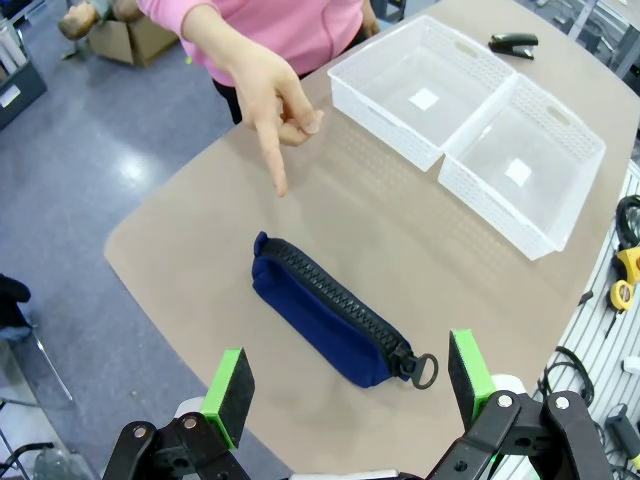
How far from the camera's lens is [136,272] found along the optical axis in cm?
46.4

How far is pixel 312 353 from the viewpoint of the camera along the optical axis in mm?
433

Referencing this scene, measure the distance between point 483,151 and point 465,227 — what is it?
0.505 feet

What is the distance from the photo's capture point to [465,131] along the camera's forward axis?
0.493 metres

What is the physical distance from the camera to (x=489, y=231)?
0.504 m

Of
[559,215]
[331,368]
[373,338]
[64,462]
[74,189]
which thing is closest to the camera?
[373,338]

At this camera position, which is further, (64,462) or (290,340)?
(64,462)

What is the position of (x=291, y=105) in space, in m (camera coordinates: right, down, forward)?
(-0.035, -0.158, 0.389)

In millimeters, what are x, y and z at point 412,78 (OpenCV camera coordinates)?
(168, -312, 615)

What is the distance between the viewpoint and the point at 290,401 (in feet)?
1.350

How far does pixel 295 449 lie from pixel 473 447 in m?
0.382

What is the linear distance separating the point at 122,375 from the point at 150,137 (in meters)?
1.155

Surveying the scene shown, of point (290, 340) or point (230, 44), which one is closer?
point (230, 44)

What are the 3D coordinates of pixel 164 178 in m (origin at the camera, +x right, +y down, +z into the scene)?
(-0.734, -0.313, 1.565)

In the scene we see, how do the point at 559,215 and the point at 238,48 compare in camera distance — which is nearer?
the point at 238,48

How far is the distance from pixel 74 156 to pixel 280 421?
6.288 ft

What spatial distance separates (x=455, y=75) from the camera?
2.056 feet

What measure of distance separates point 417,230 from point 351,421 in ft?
0.892

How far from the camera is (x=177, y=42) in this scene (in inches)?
77.36

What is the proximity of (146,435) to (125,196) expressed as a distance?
1.705 metres

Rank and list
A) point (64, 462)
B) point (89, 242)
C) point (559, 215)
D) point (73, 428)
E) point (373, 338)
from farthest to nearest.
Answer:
point (89, 242), point (73, 428), point (64, 462), point (559, 215), point (373, 338)

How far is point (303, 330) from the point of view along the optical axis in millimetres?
426

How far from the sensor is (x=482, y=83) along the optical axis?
61.0 cm
